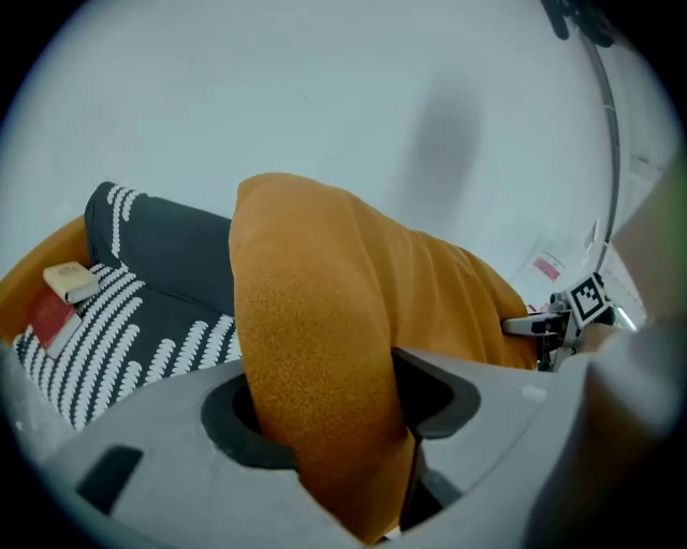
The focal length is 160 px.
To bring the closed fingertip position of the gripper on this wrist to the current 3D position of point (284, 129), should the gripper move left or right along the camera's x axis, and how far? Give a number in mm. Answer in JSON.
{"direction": "left", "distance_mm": 149}

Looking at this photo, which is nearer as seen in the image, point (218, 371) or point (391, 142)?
point (218, 371)

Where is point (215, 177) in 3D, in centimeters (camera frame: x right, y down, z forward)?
(-34.6, -25.2, 33.1)

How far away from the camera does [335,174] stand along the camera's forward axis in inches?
15.00

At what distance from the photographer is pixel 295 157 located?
1.129 feet

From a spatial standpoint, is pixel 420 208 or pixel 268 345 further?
pixel 420 208

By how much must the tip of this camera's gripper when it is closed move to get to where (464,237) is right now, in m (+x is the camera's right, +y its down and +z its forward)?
(0.448, -0.182, 0.418)

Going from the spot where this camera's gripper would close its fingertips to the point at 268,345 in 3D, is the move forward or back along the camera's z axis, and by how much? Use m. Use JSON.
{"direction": "back", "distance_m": 0.041}

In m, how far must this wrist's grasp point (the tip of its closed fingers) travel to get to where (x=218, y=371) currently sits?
0.086

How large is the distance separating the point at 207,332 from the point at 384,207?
66.5 cm

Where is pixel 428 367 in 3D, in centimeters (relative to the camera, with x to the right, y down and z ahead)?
(4.4, 5.1, 7.2)

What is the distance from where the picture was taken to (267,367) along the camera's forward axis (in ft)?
0.213

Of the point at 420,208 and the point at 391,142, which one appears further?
the point at 420,208

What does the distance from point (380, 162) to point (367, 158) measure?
3.6cm

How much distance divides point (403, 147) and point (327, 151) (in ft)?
0.646

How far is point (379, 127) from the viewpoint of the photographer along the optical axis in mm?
319

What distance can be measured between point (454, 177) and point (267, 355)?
0.599m

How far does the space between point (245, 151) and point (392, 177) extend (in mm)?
390

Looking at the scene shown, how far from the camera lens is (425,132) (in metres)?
0.326

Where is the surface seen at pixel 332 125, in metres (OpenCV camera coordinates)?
(-0.028, -0.348, 0.311)

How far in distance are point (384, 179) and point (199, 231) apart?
54.2 cm

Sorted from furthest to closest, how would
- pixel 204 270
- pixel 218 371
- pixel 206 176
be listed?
pixel 204 270
pixel 206 176
pixel 218 371

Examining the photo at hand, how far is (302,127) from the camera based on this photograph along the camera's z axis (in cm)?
30.4

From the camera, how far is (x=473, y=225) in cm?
50.1

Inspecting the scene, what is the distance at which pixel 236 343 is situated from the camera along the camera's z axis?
0.428 metres

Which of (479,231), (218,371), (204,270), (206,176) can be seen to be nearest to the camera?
(218,371)

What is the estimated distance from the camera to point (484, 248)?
0.566 metres
